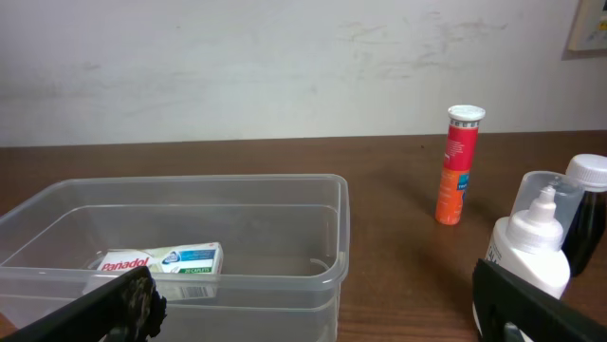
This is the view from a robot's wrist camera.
Prompt: How far is the container at (275, 218) displaced sideways from the gripper fingers?
Response: 2.8 cm to the left.

Prompt: How far is the dark labelled bottle at (586, 170) displaced sideways from the gripper fingers?
Response: 22.9 cm to the right.

Prompt: Would a 30 cm advance of the TCP along its approach vector fall short of the container at (275, 218)? Write 1 for yes and 0 for no.
Response: 0

Prompt: how much further forward from the jaw tips to the dark labelled bottle at (586, 170)
Response: About 15.3 cm.

